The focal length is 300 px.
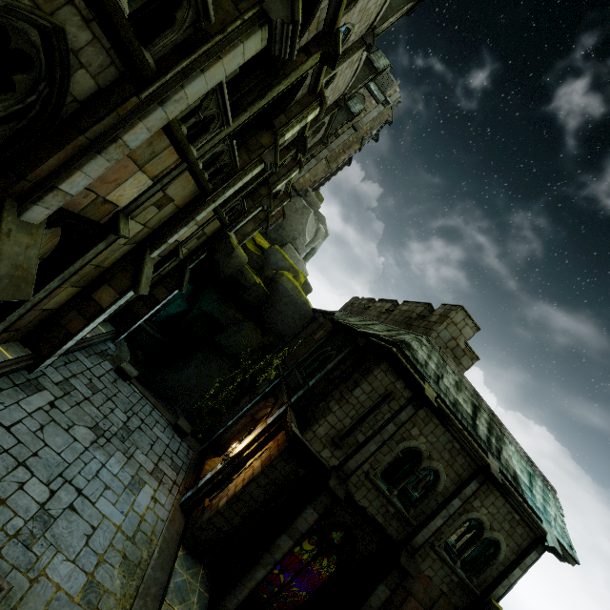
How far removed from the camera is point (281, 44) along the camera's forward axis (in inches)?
226

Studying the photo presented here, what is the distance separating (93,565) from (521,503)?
540 inches

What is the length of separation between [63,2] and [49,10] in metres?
0.19

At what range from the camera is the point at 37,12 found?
3383mm

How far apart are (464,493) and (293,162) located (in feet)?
56.6

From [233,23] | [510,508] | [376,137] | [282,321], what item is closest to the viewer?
[233,23]

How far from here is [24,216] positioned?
506cm

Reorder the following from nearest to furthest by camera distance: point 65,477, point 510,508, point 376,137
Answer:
point 65,477 → point 510,508 → point 376,137

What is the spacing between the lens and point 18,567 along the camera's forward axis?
654cm

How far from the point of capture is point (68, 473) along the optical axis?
898 centimetres

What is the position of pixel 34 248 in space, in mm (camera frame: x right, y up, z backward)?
(-4862, 1020, -5488)

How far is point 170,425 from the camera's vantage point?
15.1m

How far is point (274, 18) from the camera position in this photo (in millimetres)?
5207

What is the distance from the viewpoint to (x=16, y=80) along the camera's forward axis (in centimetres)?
396

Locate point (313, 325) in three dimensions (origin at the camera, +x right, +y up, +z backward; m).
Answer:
(0.54, -1.35, -20.16)

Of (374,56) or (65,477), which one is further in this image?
(374,56)

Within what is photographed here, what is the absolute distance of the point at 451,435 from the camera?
10.8m

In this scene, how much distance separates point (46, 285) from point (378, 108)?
119 feet

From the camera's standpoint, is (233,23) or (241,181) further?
(241,181)

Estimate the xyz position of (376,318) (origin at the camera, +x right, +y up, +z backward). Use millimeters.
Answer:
(4209, -819, -18078)

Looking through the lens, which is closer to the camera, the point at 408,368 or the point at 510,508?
the point at 408,368

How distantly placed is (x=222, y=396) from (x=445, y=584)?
13991 millimetres

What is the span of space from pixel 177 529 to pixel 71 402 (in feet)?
19.3
